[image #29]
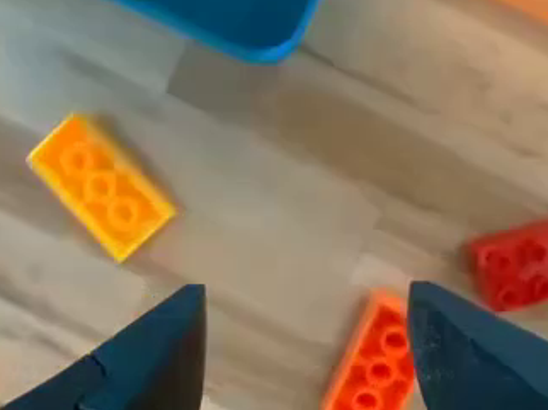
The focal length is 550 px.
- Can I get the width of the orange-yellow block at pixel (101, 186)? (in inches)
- about 1.5 inches
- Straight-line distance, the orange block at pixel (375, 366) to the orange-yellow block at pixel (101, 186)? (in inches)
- about 6.0 inches
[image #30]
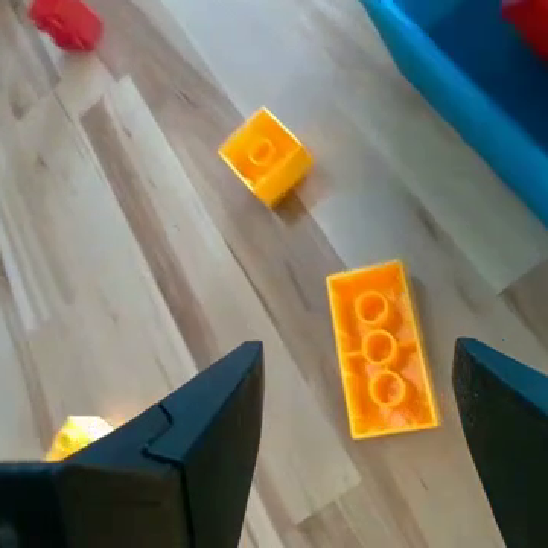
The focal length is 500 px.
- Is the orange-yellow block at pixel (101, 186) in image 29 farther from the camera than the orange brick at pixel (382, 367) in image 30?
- yes
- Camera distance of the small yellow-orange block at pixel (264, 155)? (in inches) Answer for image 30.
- about 9.5 inches
